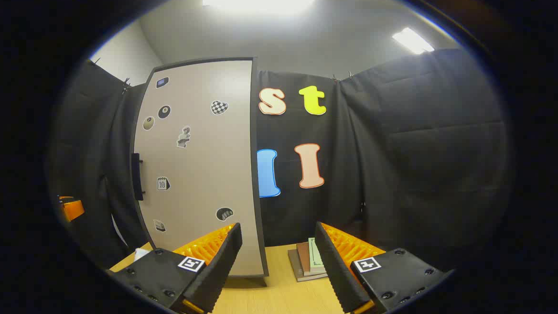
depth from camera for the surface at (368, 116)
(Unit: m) 0.740
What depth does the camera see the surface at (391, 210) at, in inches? 21.2
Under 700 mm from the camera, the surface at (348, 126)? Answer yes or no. No.
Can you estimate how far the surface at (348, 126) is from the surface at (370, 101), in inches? 9.4
